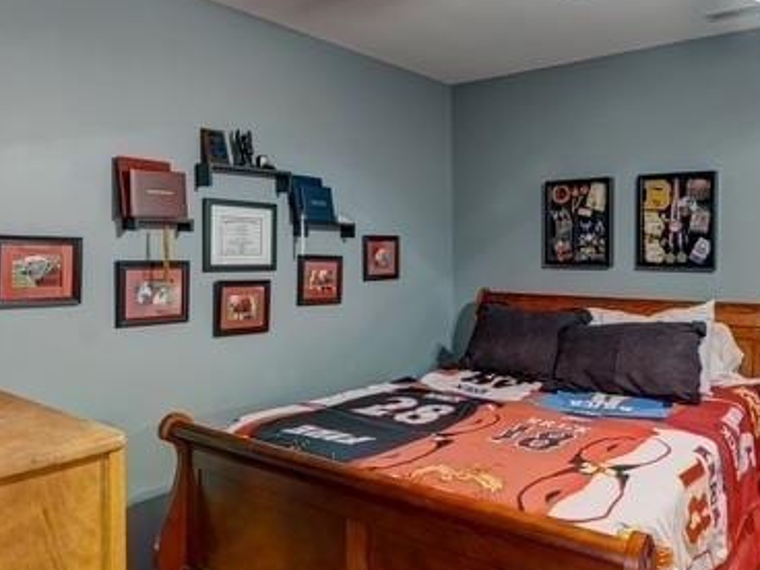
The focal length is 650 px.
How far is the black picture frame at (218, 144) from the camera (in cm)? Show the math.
Edges: (216, 129), (216, 166)
Real size ≈ 16.6 cm
Size in the image = 166 − 129 = 37 px
Distance = focal length × real size / size in the image = 650 × 16.6 / 37 = 291.6 cm
